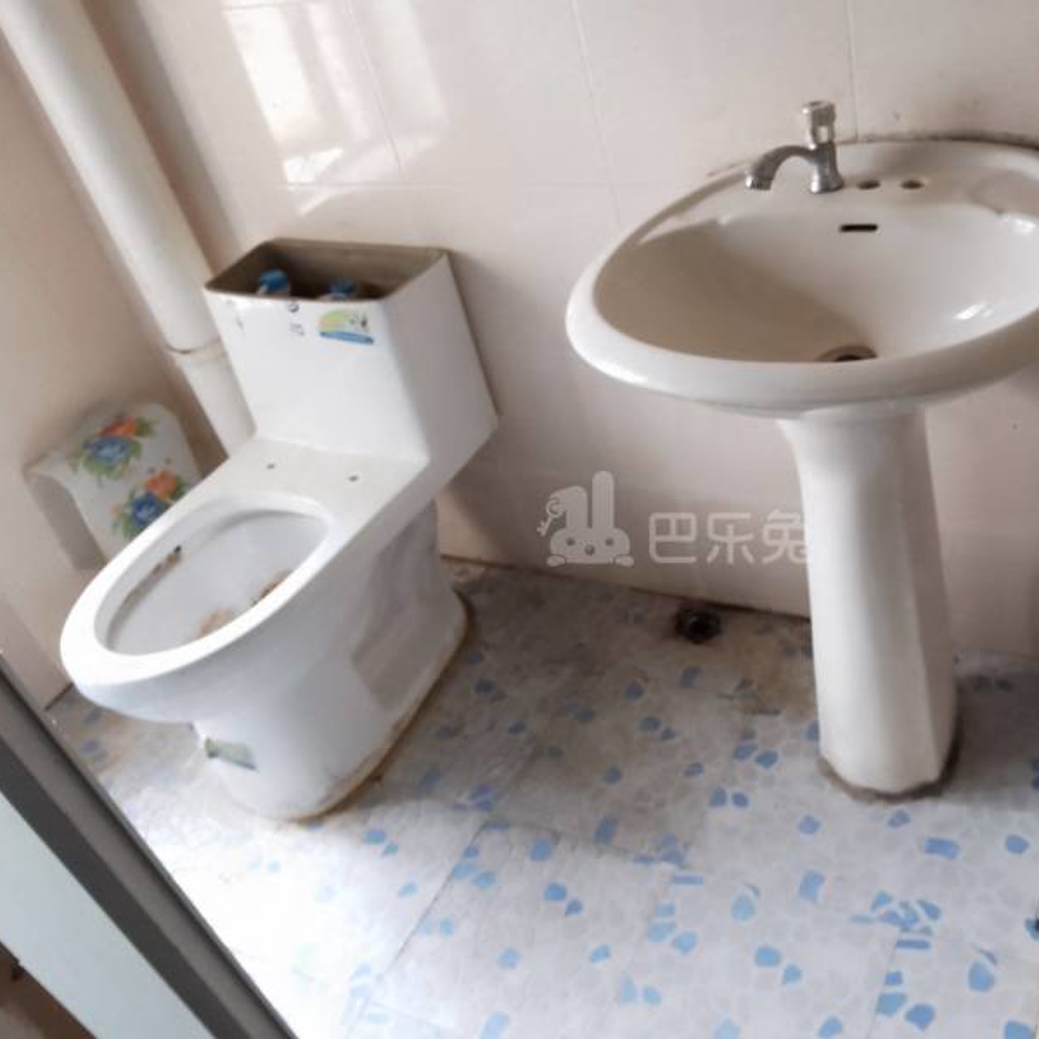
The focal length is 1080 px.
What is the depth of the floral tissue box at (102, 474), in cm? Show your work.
Opposite edges: (52, 527), (177, 418)
Real span ≈ 30.2 cm
Span in the image = √((177 − 52)² + (527 − 418)²) = 166 px
Distance = focal length × real span / span in the image = 1080 × 30.2 / 166 = 196.5 cm
